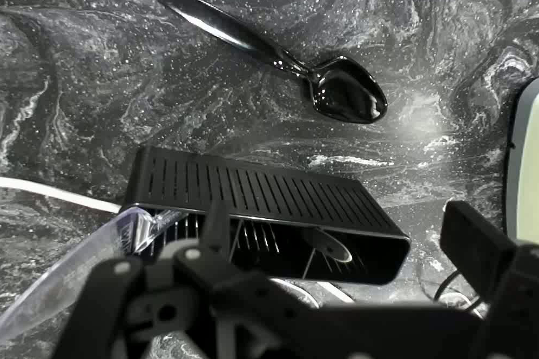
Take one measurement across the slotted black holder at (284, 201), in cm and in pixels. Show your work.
Physical size ≈ 24.3 cm
Edge pixels: (124, 199), (408, 239)
Size in the image = sqrt((408 - 124)^2 + (239 - 199)^2) = 287 px
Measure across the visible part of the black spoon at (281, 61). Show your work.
Physical size ≈ 20.5 cm
Edge pixels: (182, 16), (386, 109)
Size in the image = sqrt((386 - 182)^2 + (109 - 16)^2) = 224 px
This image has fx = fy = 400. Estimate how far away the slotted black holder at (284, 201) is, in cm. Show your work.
Depth = focal length * physical size / size in the image = 400 * 24.3 / 287 = 33.9 cm
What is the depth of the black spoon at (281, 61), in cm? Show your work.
Depth = focal length * physical size / size in the image = 400 * 20.5 / 224 = 36.6 cm
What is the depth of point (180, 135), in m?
0.39
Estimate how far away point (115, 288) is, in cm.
9.9
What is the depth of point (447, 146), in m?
0.45
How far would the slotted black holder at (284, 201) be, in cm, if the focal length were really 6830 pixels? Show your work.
Depth = focal length * physical size / size in the image = 6830 * 24.3 / 287 = 578.3 cm
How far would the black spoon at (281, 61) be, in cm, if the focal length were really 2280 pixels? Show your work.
Depth = focal length * physical size / size in the image = 2280 * 20.5 / 224 = 208.7 cm
